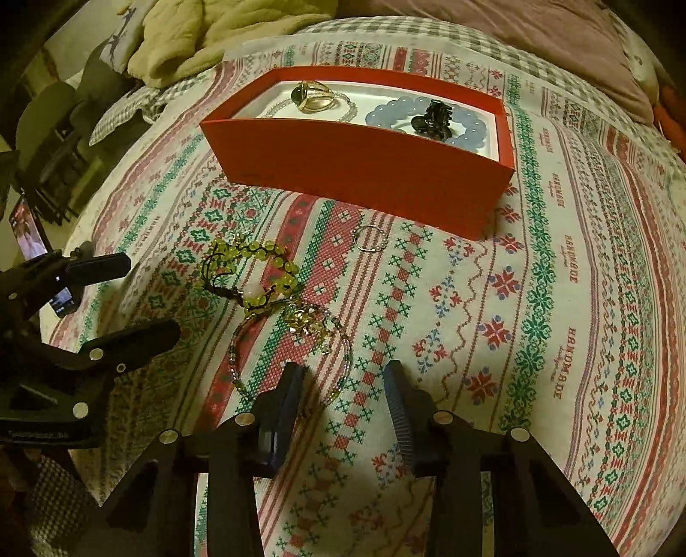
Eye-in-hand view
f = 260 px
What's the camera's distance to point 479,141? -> 11.7 centimetres
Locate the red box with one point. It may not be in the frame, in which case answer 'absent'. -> 365,172
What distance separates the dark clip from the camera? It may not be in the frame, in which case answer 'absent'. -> 11.8 centimetres
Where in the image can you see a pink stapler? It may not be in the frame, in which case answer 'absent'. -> absent
